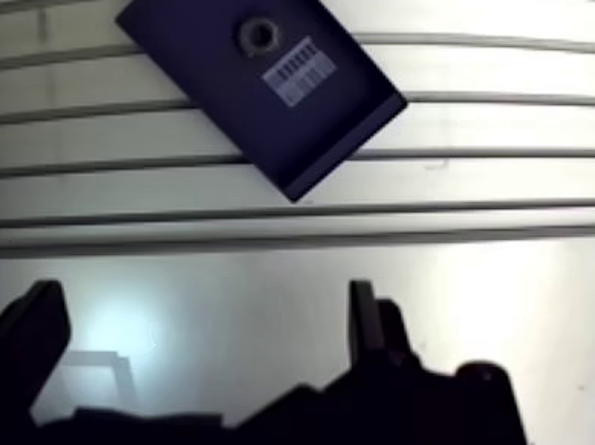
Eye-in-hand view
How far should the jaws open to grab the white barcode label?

~4.9 cm

